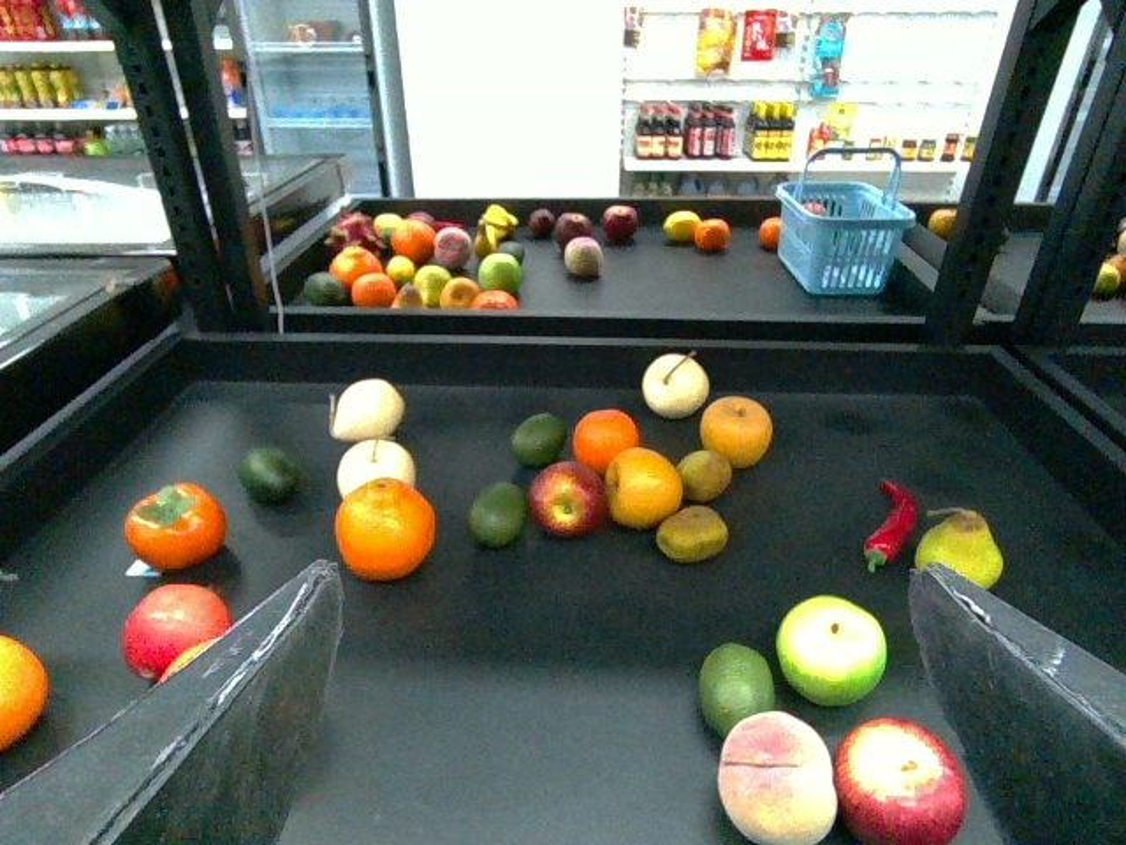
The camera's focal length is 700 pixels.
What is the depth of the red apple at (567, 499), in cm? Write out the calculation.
Actual size ~ 8.0 cm
Edge pixels: (528, 499), (606, 499)
Size in pixels = 606 - 528 = 78 px
Distance = focal length * actual size / size in pixels = 700 * 8.0 / 78 = 71.8 cm
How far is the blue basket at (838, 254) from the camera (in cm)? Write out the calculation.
Actual size ~ 26.3 cm
Edge pixels: (783, 223), (913, 219)
Size in pixels = sqrt((913 - 783)**2 + (223 - 219)**2) = 130 px
Distance = focal length * actual size / size in pixels = 700 * 26.3 / 130 = 141.6 cm
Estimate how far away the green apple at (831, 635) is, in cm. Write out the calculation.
Actual size ~ 8.5 cm
Edge pixels: (831, 595), (831, 705)
Size in pixels = 705 - 595 = 110 px
Distance = focal length * actual size / size in pixels = 700 * 8.5 / 110 = 54.1 cm
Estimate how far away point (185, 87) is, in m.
0.90
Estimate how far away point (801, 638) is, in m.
0.55
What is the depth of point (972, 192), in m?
0.95
